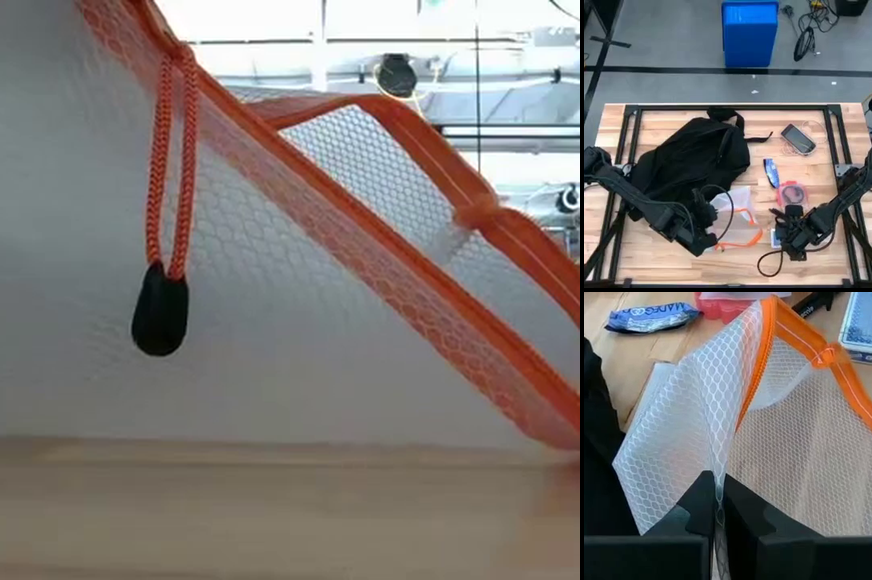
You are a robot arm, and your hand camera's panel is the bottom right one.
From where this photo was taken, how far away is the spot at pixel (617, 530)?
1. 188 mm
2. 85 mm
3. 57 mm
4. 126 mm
1
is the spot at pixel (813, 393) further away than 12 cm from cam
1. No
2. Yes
2
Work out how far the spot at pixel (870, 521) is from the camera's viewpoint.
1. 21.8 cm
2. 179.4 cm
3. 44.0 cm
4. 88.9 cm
1
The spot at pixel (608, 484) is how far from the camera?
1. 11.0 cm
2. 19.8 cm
2
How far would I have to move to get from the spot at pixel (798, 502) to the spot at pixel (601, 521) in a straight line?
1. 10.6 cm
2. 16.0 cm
2
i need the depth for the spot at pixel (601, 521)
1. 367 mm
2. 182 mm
2
